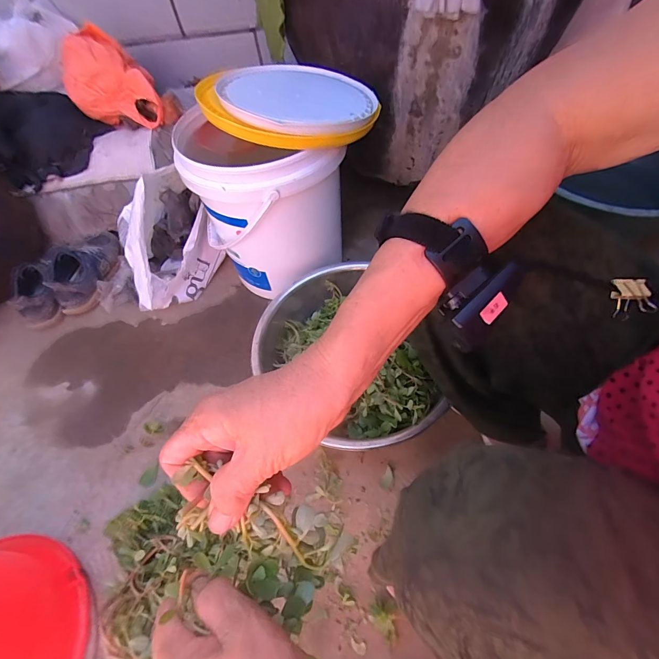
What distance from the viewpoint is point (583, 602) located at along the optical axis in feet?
0.427

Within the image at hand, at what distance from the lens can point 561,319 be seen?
30.9 centimetres

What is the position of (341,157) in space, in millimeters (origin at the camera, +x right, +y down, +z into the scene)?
(21, -296, 632)

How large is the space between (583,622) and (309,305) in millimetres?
672

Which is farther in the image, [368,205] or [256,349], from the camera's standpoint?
[368,205]

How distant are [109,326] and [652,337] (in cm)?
93.3

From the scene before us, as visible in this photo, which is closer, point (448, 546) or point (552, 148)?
point (448, 546)

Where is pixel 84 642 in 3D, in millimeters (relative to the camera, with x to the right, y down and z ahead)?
(-353, 453, 538)

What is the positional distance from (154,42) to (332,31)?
2.496ft

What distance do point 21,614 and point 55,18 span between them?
1.393 meters

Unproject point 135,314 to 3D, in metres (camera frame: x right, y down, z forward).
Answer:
(-0.443, -0.035, 0.853)

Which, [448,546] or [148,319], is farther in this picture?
[148,319]

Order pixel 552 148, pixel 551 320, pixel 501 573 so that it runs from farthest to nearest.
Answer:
1. pixel 551 320
2. pixel 552 148
3. pixel 501 573

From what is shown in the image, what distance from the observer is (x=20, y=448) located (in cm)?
70.1

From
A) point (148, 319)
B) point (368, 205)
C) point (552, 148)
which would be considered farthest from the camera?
point (368, 205)

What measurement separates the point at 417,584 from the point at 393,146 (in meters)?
0.901

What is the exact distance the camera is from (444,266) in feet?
0.762

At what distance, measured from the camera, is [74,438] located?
0.704m

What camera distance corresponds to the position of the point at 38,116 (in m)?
0.958

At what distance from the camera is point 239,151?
643 millimetres

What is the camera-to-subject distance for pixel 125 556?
0.533m

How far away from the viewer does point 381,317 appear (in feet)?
0.743

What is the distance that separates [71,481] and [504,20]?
1.065 m
